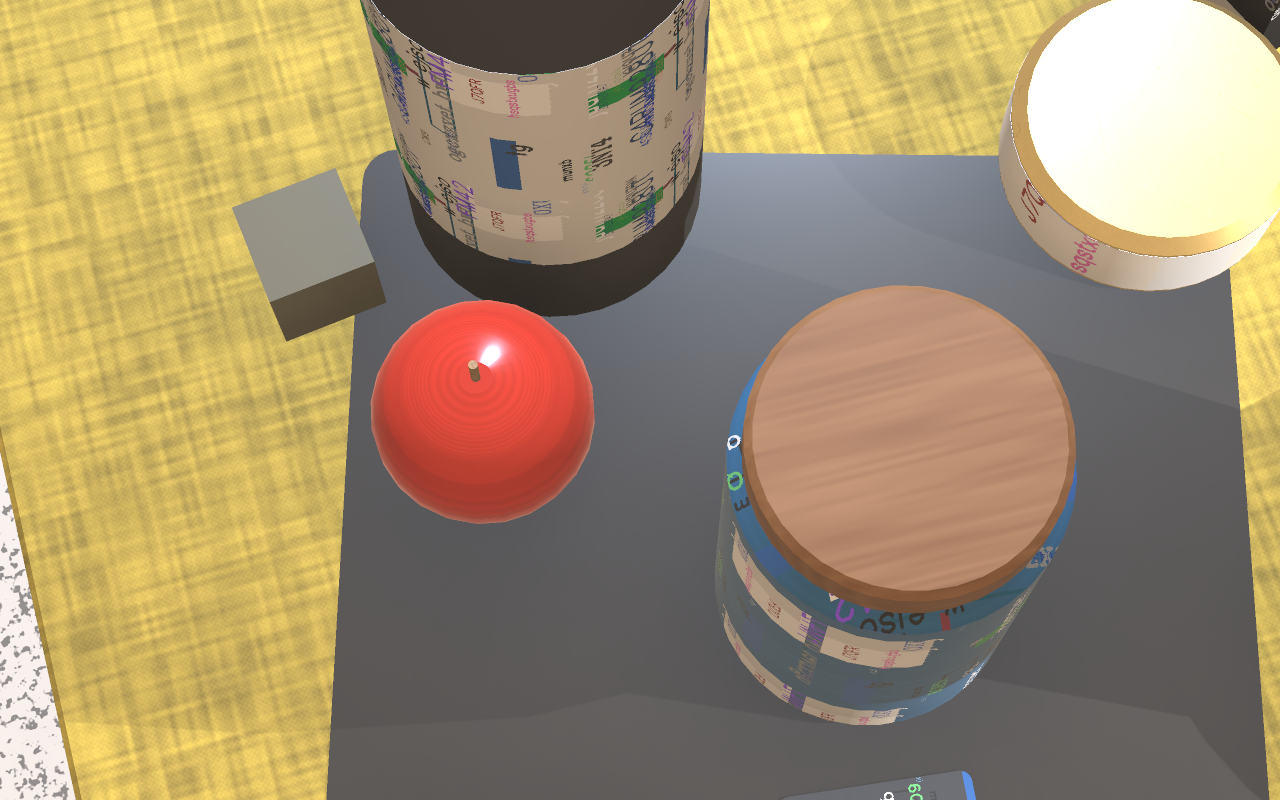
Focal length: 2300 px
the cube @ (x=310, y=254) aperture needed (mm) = 32
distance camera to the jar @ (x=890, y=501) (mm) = 520
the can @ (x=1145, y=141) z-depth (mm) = 658
